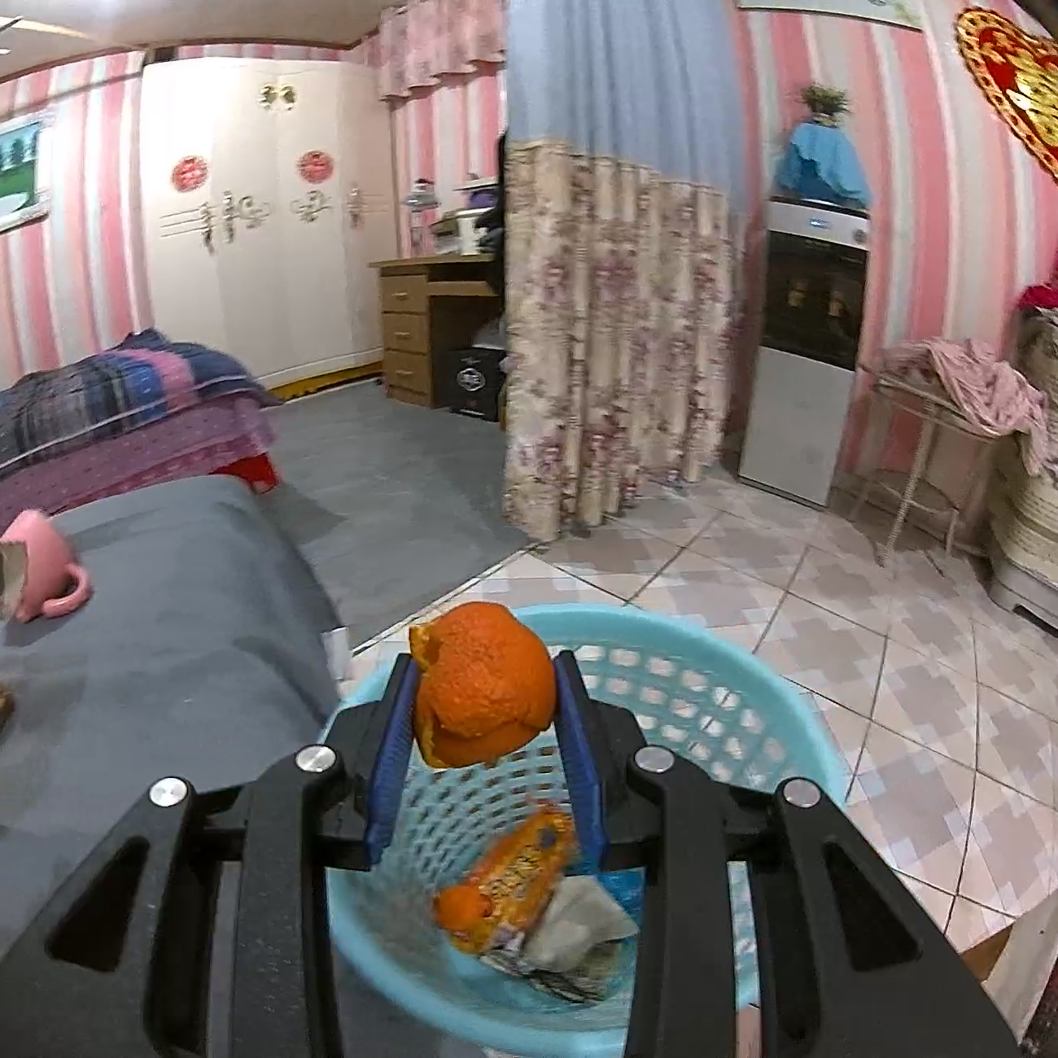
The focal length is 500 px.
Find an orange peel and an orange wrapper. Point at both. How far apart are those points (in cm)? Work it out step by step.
Orange peel: pixel (485, 684), depth ≈ 9.8 cm
Orange wrapper: pixel (522, 876), depth ≈ 31.4 cm
Gap across the image ≈ 22.9 cm
Depth gap = 31.4 - 9.8 = 21.6 cm
Total distance = √(gap across the image² + depth gap²) = √(22.9² + 21.6²) = 31.5 cm
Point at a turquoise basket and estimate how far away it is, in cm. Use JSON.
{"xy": [766, 709], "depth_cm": 23.3}
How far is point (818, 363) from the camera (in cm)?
126.6
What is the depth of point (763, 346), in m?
1.389
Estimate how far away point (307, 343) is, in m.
2.658
